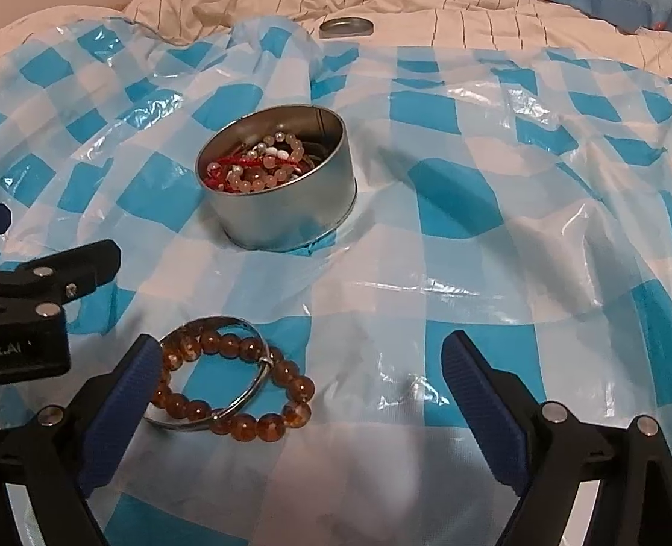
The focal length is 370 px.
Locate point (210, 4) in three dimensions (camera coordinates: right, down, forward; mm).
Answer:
(-253, -556, 590)

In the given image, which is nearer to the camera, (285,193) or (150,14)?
(285,193)

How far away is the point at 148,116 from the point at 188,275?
20.6 cm

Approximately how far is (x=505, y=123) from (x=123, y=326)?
1.057 feet

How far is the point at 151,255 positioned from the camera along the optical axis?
220 mm

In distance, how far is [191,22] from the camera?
1.923ft

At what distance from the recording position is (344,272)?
188 mm

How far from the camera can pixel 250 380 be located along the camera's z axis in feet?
0.54

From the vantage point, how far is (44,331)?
0.07 m

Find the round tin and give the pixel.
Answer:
(279,187)

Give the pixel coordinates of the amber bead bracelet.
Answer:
[240,389]

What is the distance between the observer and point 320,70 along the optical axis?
397 millimetres

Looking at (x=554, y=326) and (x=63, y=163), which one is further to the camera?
(x=63, y=163)

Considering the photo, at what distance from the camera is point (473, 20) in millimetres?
560

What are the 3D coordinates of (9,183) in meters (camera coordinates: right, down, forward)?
(-0.322, -0.081, 0.252)

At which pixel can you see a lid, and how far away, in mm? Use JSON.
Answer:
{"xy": [346, 26], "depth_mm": 581}

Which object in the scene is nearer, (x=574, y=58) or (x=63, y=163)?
(x=63, y=163)

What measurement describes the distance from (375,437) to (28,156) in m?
0.41

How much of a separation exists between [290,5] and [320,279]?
2.527ft

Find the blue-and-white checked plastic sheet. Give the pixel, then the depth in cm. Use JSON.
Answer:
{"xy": [481, 196], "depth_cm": 19.1}

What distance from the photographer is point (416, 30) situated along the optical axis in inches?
22.00
